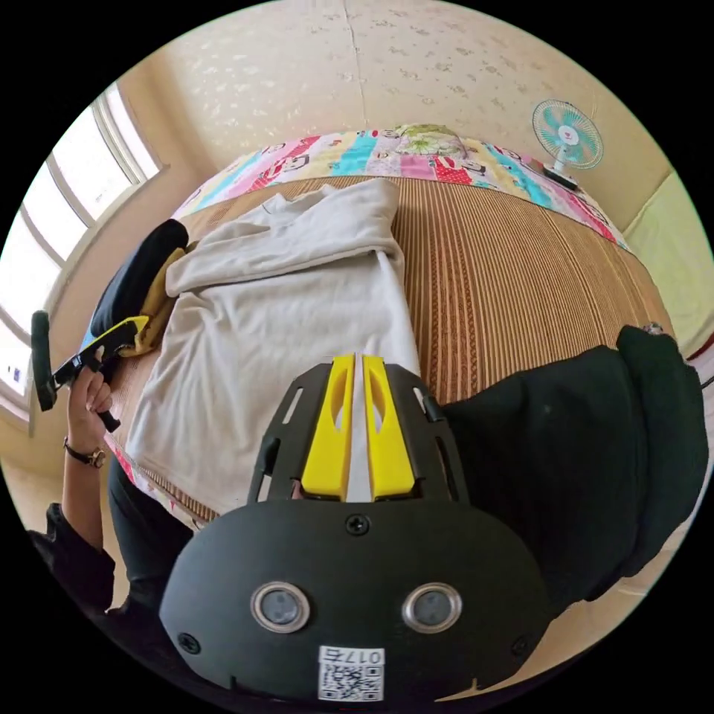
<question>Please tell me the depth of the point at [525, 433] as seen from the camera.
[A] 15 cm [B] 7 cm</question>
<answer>A</answer>
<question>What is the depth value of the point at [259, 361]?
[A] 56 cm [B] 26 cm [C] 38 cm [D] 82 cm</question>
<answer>B</answer>
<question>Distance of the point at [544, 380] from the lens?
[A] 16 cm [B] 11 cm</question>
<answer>A</answer>
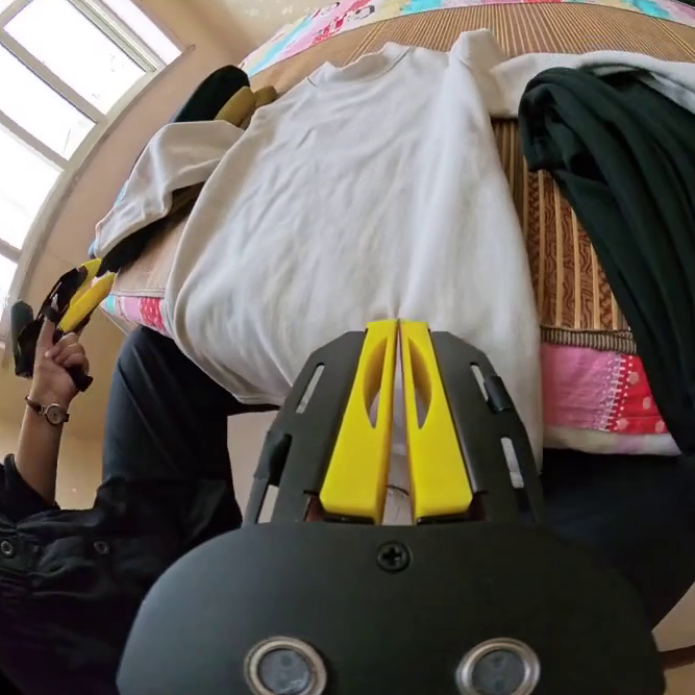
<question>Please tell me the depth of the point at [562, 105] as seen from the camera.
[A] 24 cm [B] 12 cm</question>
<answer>B</answer>
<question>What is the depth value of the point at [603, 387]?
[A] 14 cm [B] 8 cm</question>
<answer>A</answer>
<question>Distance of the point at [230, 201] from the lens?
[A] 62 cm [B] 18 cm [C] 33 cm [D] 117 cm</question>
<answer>C</answer>
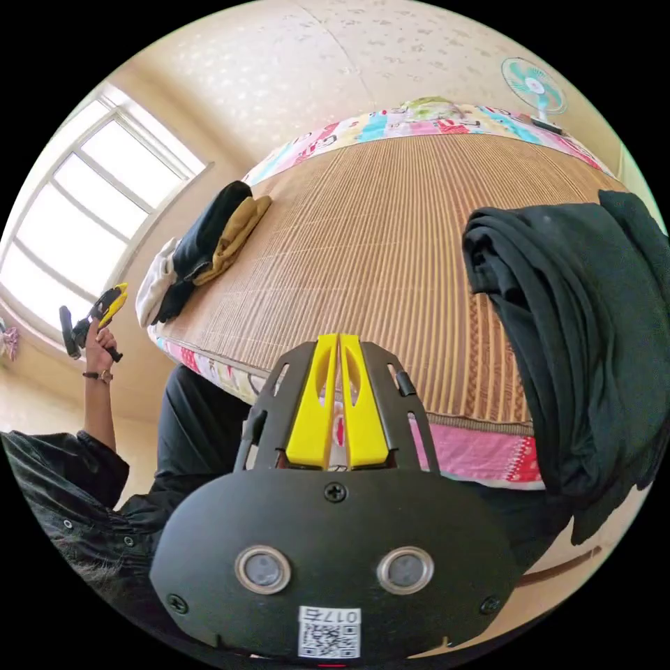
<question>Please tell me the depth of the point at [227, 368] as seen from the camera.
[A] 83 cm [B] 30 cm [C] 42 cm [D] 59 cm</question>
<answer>B</answer>
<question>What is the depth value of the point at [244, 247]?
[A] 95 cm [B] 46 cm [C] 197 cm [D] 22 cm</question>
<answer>B</answer>
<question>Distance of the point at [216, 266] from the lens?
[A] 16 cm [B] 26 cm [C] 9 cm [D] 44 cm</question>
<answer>D</answer>
